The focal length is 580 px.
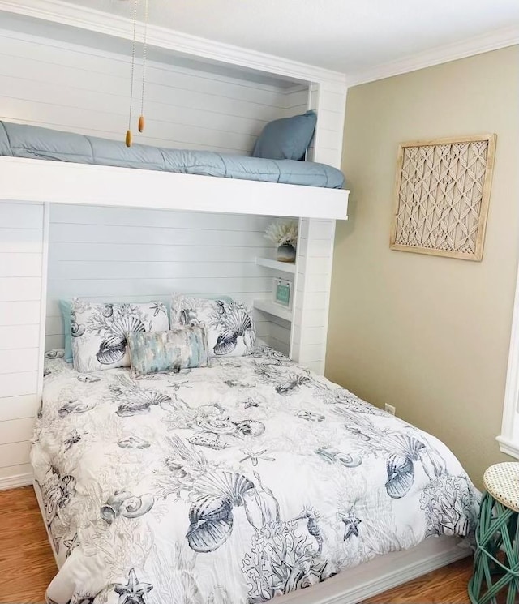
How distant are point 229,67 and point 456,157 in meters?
1.44

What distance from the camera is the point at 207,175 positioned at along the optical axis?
3.01 metres

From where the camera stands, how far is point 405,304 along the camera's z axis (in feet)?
10.7

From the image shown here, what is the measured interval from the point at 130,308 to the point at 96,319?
221 millimetres

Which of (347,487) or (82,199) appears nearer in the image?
(347,487)

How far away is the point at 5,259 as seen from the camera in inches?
111

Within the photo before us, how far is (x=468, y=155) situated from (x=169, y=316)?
1.93 meters

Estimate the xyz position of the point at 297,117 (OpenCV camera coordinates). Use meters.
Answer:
(0.23, -1.12, 3.50)

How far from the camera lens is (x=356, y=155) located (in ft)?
11.9

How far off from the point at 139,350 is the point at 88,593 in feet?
4.99

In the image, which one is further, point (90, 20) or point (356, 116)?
point (356, 116)

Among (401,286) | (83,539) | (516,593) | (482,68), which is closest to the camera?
(83,539)

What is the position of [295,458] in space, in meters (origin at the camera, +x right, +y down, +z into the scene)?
(0.14, 0.61, 2.27)

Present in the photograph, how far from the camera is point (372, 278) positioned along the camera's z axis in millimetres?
3518

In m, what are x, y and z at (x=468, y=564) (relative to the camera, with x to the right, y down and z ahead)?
(0.93, 1.17, 2.58)

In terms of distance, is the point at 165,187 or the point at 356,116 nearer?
the point at 165,187

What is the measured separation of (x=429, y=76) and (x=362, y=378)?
177 cm

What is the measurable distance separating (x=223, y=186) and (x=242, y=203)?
0.14 meters

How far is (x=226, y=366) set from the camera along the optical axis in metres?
3.40

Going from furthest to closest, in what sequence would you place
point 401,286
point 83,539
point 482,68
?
point 401,286
point 482,68
point 83,539

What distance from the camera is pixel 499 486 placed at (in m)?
2.25

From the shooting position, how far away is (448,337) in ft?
9.86

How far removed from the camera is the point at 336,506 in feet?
7.07
